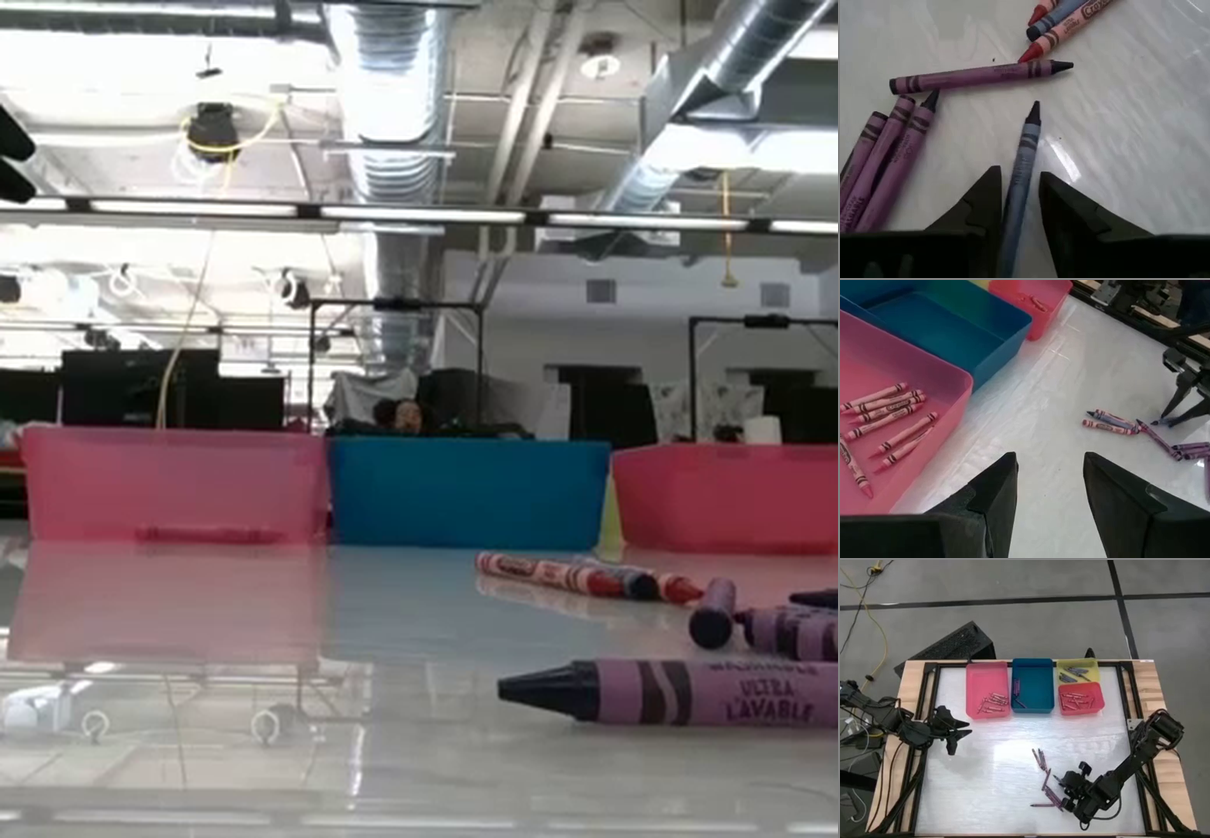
The blue crayon seen at (1060, 17), relative to the gripper: left side or right side?
right

Compute the depth of the blue crayon seen at (1060, 17) in camera coordinates.
12.2cm

